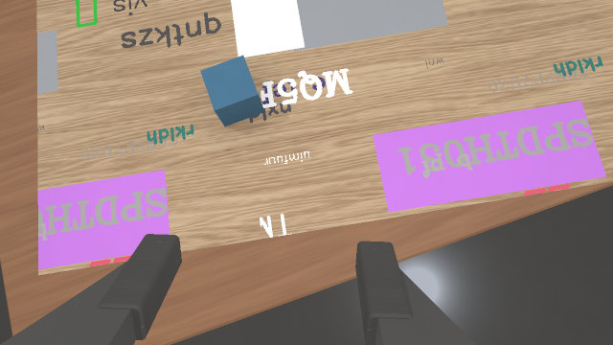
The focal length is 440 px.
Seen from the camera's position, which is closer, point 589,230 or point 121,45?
point 121,45

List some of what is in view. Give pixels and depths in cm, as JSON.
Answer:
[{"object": "block", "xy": [232, 91], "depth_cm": 36.8}]

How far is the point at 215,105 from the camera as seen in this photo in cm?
36.6

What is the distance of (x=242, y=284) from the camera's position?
36.9 cm

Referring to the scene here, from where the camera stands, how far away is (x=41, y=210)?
393mm

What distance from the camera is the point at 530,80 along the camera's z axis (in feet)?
1.308

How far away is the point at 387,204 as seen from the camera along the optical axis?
0.378 metres

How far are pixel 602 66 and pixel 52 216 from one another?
20.03 inches

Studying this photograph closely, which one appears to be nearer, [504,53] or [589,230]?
[504,53]

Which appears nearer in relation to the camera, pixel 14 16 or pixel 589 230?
pixel 14 16

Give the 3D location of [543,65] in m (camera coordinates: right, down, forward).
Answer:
(0.215, -0.097, 0.402)

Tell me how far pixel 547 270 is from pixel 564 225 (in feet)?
0.357

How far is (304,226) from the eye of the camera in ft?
1.238

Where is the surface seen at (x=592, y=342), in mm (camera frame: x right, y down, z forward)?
(592, 352, 918)

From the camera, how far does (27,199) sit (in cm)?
39.6

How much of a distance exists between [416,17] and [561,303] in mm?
800

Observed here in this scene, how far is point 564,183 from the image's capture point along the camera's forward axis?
1.230ft

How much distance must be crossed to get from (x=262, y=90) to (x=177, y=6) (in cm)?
12.6
